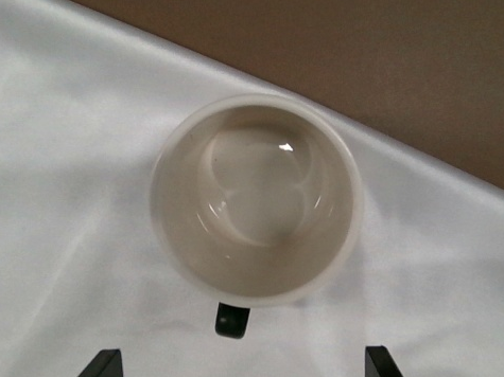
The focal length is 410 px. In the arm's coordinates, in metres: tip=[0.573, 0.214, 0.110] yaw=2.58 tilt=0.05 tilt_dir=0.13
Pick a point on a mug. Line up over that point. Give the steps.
Mug: at (257, 214)
Spot straight below the gripper: (260, 270)
Offset right in the image ≈ -0.001 m
Offset up in the image ≈ 0.038 m
Image right, in the arm's axes = (cos(yaw), sin(yaw)) = (cos(2.58), sin(2.58)) = (-0.846, 0.533)
Image up, in the arm's axes = (-sin(yaw), cos(yaw)) = (-0.533, -0.846)
Move = offset right × image right + offset up × image up = -0.001 × (-0.846, 0.533) + 0.038 × (-0.533, -0.846) = (-0.019, -0.033) m
Goal = tip + move = (0.573, 0.214) + (-0.019, -0.033) = (0.554, 0.181) m
Length of the move = √((-0.019)² + (-0.033)²) = 0.038 m
Lined up before moving (within 0.02 m)? 0.038 ≥ 0.02, so no
